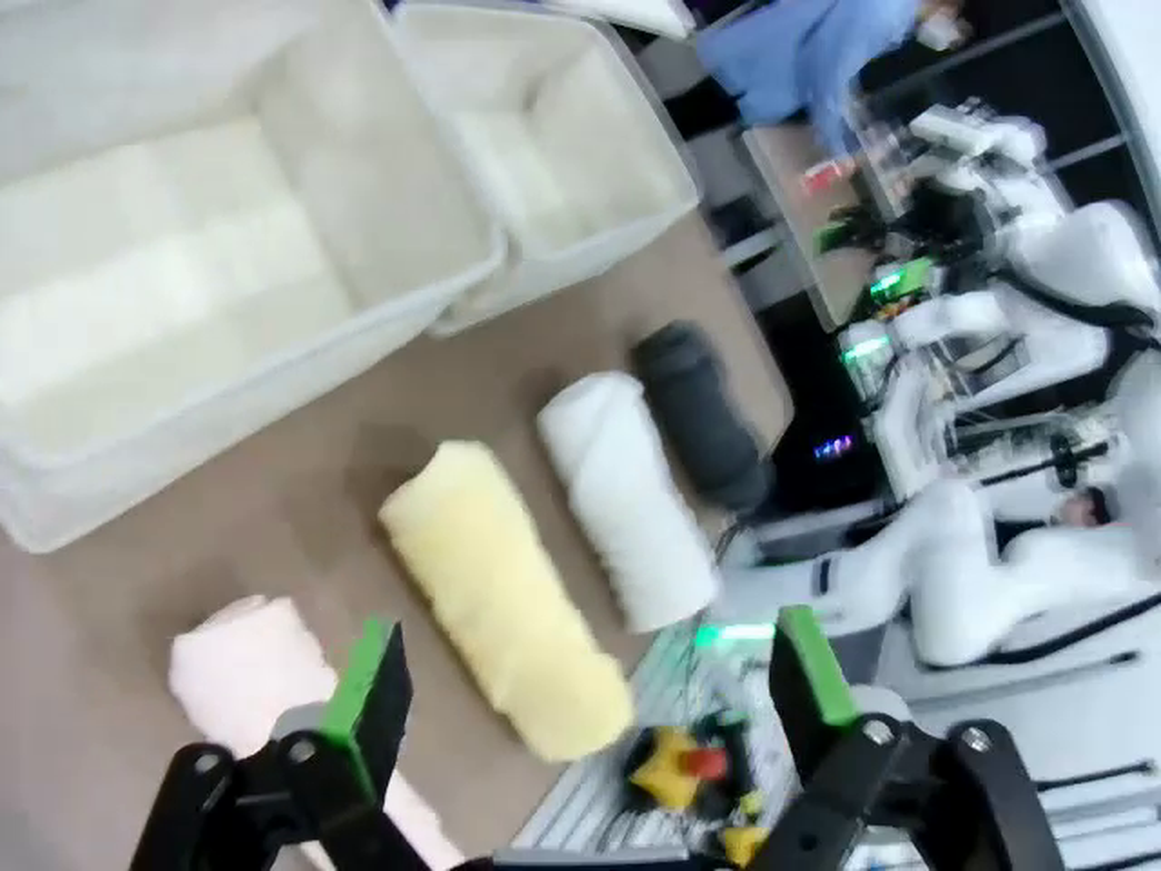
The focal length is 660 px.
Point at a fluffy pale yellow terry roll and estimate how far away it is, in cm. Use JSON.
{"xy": [461, 527], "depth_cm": 37.4}
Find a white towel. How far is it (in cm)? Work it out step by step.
Position in the image: (599, 430)
Edges: (579, 382), (679, 619)
Apparent size = sqrt((679 - 579)^2 + (619 - 382)^2) = 257 px
Actual size: about 20.8 cm
Distance from the camera = focal length * actual size / apparent size = 660 * 20.8 / 257 = 53.4 cm
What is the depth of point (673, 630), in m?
0.853
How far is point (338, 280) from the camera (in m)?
0.421
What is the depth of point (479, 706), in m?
0.421
